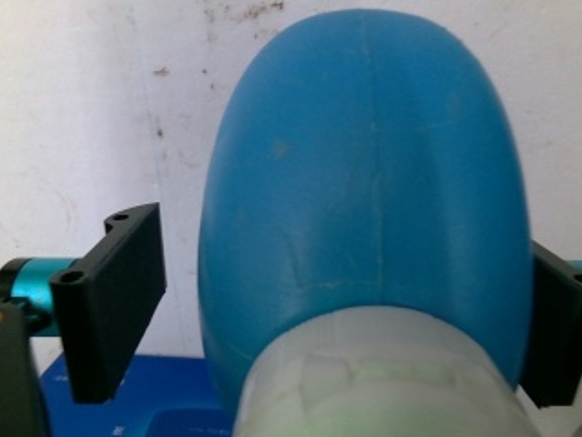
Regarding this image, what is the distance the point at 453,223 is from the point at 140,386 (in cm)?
25.0

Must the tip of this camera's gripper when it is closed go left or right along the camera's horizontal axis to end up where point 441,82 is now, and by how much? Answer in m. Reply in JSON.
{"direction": "right", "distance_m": 0.017}

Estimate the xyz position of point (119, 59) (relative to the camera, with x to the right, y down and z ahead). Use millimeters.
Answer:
(-90, -83, 201)

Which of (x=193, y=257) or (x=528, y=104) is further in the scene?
(x=193, y=257)

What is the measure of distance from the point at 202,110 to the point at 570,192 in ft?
0.656

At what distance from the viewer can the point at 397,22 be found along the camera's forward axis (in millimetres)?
62

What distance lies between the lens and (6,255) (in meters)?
0.245

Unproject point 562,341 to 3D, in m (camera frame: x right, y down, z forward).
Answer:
(0.049, 0.022, 0.073)

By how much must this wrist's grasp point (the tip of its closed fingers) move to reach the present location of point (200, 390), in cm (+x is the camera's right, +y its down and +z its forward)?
(-5.9, 10.3, 12.6)

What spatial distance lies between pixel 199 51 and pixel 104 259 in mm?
157

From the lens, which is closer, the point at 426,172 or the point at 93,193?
the point at 426,172

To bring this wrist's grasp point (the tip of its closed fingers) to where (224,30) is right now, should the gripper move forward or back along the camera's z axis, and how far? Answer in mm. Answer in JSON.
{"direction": "forward", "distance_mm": 82}

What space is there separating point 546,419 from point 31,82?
0.377 m

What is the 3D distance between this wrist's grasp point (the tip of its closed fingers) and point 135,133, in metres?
0.145

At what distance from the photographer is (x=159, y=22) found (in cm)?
19.4

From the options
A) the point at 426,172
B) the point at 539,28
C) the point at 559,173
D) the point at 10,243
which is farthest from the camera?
the point at 10,243

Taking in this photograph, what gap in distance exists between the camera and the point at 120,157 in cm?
21.9

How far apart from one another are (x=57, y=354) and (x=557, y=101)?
34.3cm

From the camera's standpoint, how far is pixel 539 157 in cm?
21.0

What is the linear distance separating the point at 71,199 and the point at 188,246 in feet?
0.246

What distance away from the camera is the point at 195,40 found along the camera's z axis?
197 millimetres

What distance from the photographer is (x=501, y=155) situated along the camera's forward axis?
5.2 centimetres

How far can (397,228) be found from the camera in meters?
0.042

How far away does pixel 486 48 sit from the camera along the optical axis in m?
0.193

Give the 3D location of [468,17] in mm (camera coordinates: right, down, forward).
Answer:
(83, -95, 189)

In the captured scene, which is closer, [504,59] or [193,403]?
[504,59]

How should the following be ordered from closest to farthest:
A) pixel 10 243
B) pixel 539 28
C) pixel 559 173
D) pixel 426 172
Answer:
pixel 426 172 < pixel 539 28 < pixel 559 173 < pixel 10 243
